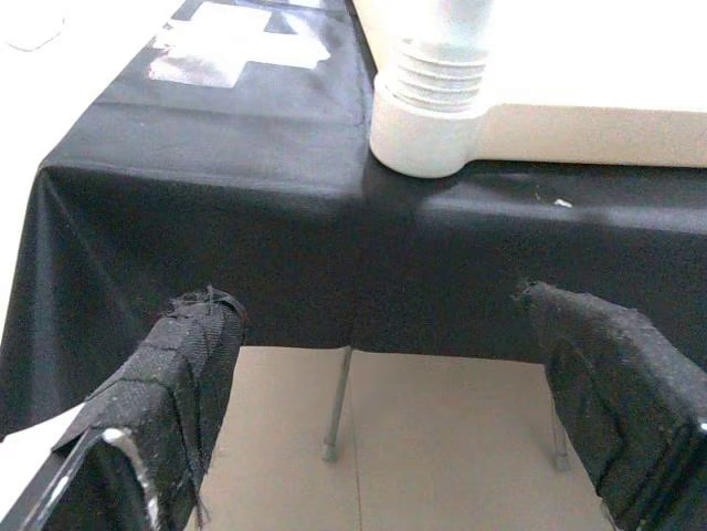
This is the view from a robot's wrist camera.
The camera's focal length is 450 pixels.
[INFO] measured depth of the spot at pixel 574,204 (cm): 22.1
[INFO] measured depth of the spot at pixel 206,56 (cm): 29.5
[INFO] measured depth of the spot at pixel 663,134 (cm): 24.0
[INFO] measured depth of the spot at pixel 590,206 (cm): 22.1
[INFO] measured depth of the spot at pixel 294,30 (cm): 34.3
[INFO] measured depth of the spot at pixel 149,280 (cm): 23.1
